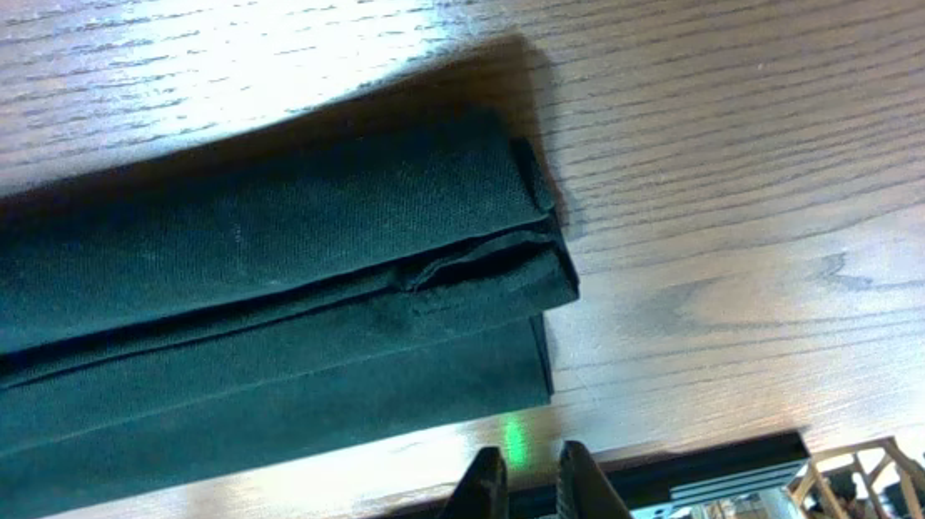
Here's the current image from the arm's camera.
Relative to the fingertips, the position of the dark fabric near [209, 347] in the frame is higher.
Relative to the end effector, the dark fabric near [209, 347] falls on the left.
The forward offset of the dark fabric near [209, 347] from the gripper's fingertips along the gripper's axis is 2.8 inches.
